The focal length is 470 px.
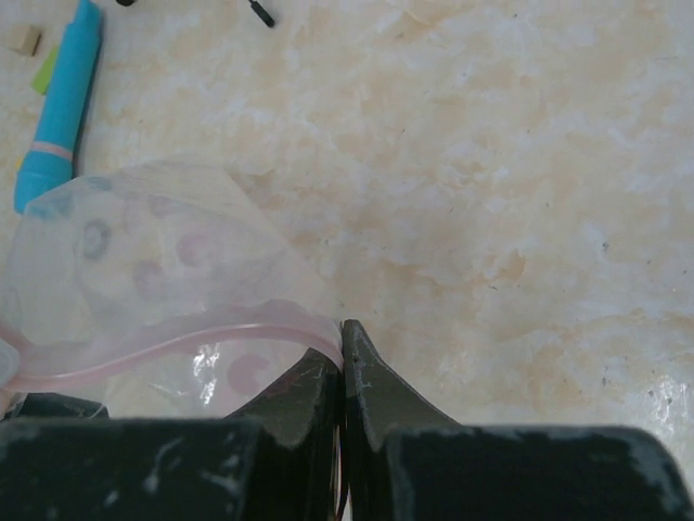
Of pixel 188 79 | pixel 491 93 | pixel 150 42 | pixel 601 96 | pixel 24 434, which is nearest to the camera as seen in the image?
pixel 24 434

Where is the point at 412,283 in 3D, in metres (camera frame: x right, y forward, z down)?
(0.047, 0.335, 0.017)

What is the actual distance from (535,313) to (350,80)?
9.09 inches

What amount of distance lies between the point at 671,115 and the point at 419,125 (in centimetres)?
16.4

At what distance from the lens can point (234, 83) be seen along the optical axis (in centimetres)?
42.8

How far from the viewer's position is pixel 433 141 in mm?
347

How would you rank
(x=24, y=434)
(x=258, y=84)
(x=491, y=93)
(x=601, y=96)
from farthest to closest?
(x=258, y=84) > (x=491, y=93) > (x=601, y=96) > (x=24, y=434)

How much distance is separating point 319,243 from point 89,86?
0.331 m

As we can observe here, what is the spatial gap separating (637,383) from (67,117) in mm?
538

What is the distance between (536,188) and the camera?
31.4cm

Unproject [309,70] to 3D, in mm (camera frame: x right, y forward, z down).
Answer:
(-32, 399, -162)

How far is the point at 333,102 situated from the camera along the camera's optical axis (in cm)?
38.5

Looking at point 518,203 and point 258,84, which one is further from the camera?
point 258,84

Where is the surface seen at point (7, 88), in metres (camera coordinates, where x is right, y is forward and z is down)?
(-0.399, 0.554, -0.202)

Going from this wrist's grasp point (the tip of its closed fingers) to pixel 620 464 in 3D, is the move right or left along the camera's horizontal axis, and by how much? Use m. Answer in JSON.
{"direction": "right", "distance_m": 0.020}

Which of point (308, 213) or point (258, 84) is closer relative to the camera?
point (308, 213)

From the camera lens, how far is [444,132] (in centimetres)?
34.5

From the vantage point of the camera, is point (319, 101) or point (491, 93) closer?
point (491, 93)

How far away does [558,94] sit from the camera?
12.55 inches

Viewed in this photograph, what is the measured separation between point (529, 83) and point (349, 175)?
0.477 ft

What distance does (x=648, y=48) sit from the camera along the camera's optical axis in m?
0.302

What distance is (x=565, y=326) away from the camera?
293 millimetres

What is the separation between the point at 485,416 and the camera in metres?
0.302

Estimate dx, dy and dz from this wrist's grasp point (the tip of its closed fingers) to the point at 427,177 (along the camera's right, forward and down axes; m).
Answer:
(0.061, 0.195, -0.082)

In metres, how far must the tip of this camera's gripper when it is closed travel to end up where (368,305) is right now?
0.197

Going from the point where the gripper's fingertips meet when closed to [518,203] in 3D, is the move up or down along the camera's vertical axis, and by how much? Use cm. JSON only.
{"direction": "up", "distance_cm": 6.0}

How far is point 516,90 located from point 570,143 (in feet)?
0.182
